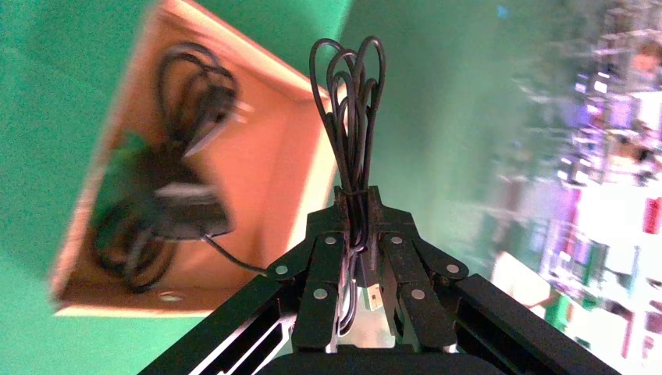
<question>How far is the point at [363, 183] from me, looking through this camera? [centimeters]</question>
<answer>14.5 centimeters</answer>
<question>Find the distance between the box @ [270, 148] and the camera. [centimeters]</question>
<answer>38.3 centimeters</answer>
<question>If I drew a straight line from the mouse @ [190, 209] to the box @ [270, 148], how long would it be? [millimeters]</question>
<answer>124 millimeters</answer>
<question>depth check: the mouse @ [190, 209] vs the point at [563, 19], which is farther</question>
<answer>the point at [563, 19]</answer>
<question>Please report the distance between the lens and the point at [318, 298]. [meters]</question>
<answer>0.088 meters</answer>
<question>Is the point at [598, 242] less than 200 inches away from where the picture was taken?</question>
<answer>yes</answer>
